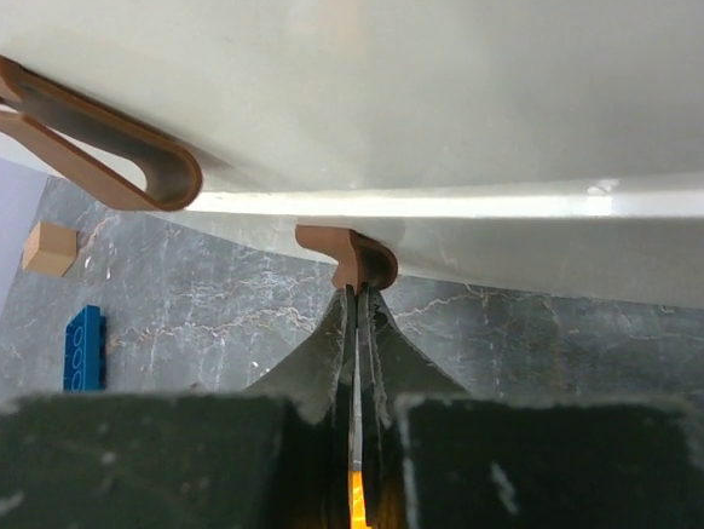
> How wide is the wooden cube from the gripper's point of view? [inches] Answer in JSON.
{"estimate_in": 1.5}
